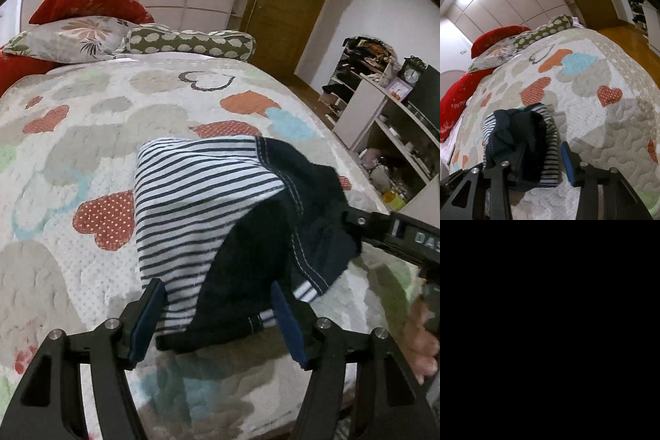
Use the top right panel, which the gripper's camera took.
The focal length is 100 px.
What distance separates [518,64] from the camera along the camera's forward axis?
0.410 metres

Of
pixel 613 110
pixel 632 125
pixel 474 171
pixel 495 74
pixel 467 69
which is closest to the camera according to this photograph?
pixel 474 171

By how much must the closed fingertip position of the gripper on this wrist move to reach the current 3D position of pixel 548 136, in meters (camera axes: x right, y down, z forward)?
(0.005, -0.008, 0.011)

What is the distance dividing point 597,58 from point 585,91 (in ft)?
0.339

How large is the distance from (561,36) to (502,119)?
1.514ft

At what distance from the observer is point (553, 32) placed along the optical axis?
1.562 ft

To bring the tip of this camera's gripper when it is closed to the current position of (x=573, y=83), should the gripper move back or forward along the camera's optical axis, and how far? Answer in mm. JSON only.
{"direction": "forward", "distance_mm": 66}

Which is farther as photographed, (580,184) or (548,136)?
(548,136)

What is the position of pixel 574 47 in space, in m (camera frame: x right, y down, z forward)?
(0.075, -0.189, 0.265)

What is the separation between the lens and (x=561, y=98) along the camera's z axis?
18.7 centimetres

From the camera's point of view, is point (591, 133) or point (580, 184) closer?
point (580, 184)

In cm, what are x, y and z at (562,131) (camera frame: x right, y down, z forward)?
(1.8, 3.2, 15.0)

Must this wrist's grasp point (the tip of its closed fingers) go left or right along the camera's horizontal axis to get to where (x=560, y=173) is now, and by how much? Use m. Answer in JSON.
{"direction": "right", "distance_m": 0.021}

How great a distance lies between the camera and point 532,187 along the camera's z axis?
0.329ft

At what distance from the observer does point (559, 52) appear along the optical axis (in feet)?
0.953

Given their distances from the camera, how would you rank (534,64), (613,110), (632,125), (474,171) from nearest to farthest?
(474,171) → (632,125) → (613,110) → (534,64)

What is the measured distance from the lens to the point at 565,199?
9.0cm

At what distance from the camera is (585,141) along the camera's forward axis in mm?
125

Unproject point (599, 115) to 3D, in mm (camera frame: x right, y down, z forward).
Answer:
(71, 6, 137)

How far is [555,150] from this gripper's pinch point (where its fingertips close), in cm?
1.6

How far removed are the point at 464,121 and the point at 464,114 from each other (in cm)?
8.2

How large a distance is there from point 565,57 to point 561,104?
0.512 feet

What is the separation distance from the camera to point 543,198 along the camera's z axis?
0.330 ft

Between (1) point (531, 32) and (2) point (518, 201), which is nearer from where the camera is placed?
(2) point (518, 201)

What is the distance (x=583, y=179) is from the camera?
0.196 ft

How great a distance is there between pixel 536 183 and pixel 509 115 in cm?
9.2

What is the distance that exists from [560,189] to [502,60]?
0.737m
